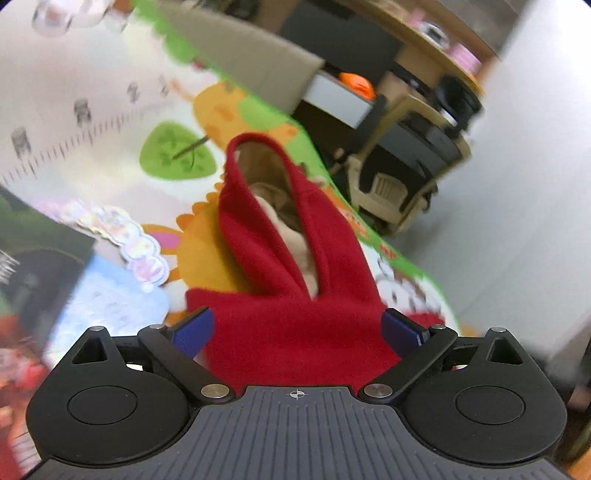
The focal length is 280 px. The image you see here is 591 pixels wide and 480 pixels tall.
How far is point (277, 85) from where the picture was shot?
1.130 metres

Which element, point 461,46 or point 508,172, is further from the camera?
point 461,46

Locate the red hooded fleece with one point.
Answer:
[292,332]

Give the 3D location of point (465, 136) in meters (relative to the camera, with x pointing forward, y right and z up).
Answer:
(1.335, 1.013, 0.654)

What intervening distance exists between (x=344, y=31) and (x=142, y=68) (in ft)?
4.797

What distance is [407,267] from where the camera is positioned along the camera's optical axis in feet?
2.000

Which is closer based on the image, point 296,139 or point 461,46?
point 296,139

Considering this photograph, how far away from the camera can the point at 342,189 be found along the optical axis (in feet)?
3.508

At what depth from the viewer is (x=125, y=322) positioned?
18.4 cm

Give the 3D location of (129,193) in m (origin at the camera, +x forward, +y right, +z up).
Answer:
(0.295, -0.207, 0.065)

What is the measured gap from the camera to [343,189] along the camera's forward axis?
3.508 feet

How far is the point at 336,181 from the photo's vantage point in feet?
3.568

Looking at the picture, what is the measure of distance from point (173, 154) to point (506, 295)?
3.587ft

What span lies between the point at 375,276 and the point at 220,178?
1.011ft

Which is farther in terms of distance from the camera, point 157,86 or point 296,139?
point 296,139

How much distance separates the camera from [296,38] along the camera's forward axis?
1.291 metres

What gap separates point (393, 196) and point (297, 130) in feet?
2.013

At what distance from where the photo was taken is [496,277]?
86.3 cm
